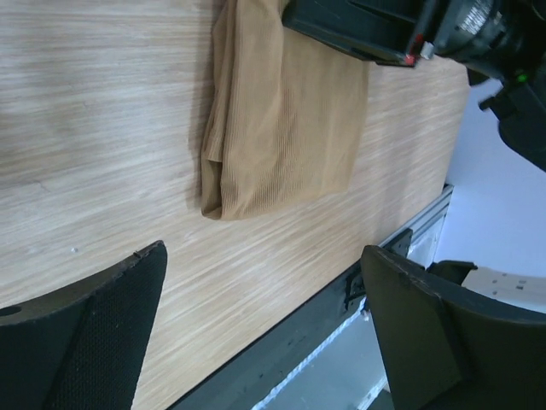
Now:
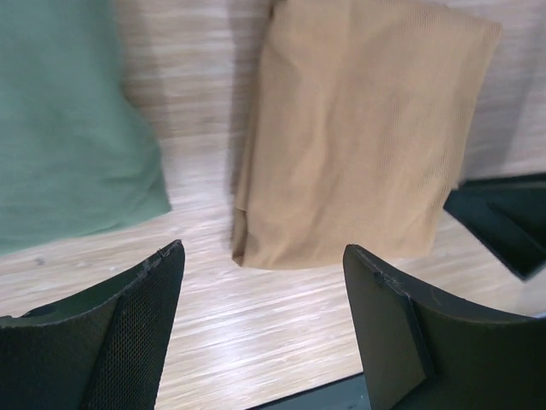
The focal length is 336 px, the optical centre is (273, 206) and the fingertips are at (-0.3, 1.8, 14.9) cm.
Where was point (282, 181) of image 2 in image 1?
[254, 128]
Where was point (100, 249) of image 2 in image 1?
[56, 228]
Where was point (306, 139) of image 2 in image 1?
[273, 86]
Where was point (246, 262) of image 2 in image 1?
[223, 213]
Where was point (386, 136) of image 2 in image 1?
[323, 83]
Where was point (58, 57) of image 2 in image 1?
out of view
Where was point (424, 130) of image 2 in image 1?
[346, 79]
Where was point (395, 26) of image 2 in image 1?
out of view
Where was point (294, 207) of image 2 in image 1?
[261, 154]
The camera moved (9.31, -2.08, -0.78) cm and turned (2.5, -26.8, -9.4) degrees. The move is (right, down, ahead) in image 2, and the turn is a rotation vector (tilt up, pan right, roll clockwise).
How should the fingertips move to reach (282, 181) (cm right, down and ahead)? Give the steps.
In image 1: (254, 128)
Lens distortion: small
Corrected for the turn = (254, 128) rotated by (-2.5, 26.8, 9.4) degrees = (432, 148)
Disparity in x = 432 - 282 = 150 px
Pixels from centre = 432 - 273 = 159 px
Depth = (focal length · move right - pixels from centre · move ahead) / disparity = (336 · 9.31 - 159 · (-0.78)) / 150 = (3128.16 - (-124.02)) / 150 = 3252.18 / 150 = 21.7 cm
Right of the camera = (x - centre x) · depth / focal length = (282 - 273) · 21.7 / 336 = 0.6 cm
Down from the camera = (y - centre y) · depth / focal length = (181 - 206) · 21.7 / 336 = -1.6 cm
From the fingertips = (right, down, depth) - fingertips = (0.6, -1.6, 21.7) - (-0.3, 1.8, 14.9) = (0.9, -3.4, 6.8) cm
If I closed now, would that point be between the fingertips? no
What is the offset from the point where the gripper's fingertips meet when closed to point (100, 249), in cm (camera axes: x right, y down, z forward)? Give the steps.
In image 1: (56, 228)
Lens distortion: small
Corrected for the turn = (56, 228) rotated by (-2.5, 26.8, 9.4) degrees = (235, 220)
Disparity in x = 235 - 100 = 135 px
Pixels from centre = 235 - 273 = -38 px
Depth = (focal length · move right - pixels from centre · move ahead) / disparity = (336 · 9.31 - (-38) · (-0.78)) / 135 = (3128.16 - 29.64) / 135 = 3098.52 / 135 = 23.0 cm
Right of the camera ≈ -12.0 cm
Down from the camera ≈ 3.0 cm
From the fingertips = (right, down, depth) - fingertips = (-12.0, 3.0, 23.0) - (-0.3, 1.8, 14.9) = (-11.7, 1.2, 8.1) cm
If I closed now, would that point be between the fingertips? no
